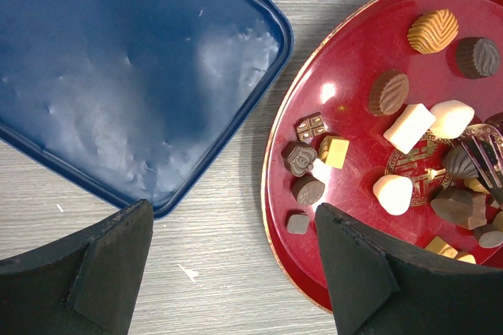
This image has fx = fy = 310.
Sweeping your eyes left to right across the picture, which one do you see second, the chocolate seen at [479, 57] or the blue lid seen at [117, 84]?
The chocolate

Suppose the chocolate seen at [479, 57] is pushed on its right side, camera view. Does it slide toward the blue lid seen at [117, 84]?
Yes

